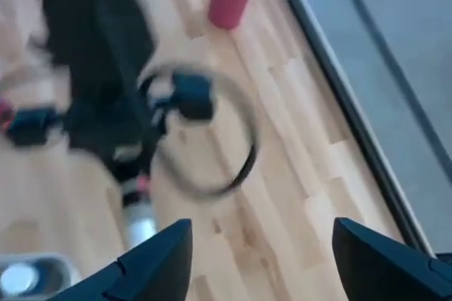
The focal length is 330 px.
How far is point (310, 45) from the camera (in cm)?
60.2
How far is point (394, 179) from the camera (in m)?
0.543
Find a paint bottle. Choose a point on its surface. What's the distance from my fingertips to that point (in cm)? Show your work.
Where the fingertips would meet: at (271, 235), depth ~ 10.9 cm
Paint bottle: at (224, 18), depth ~ 54.9 cm
Forward = object depth - fingertip depth = 54.9 - 10.9 = 44.0 cm
Right of the fingertips ~ -3.6 cm
Down from the fingertips ~ -28.7 cm
Straight-line distance = sqrt(forward**2 + right**2 + down**2) = sqrt(44.0**2 + (-3.6)**2 + (-28.7)**2) = 52.7 cm
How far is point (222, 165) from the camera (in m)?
0.496
